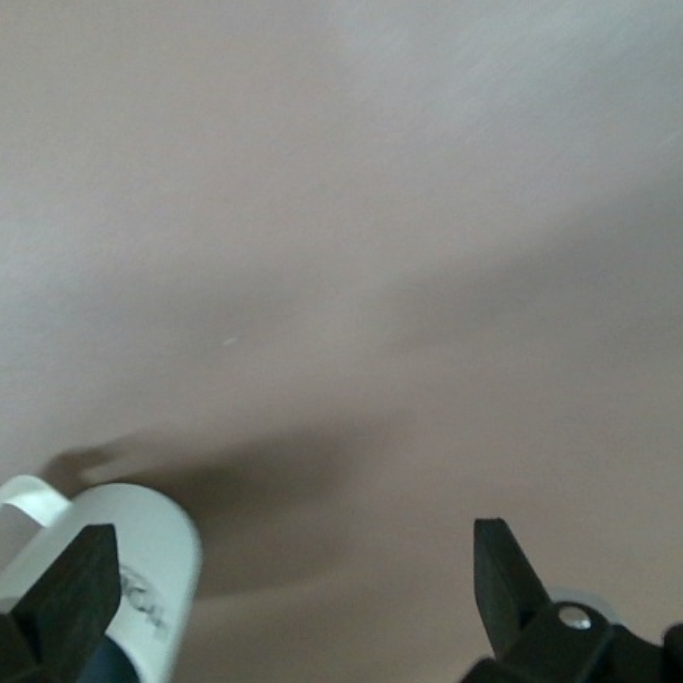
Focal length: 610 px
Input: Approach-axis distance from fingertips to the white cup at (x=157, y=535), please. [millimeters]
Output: 106 mm
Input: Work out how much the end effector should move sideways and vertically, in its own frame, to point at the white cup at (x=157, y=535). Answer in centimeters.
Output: left: 7.2 cm / down: 5.5 cm
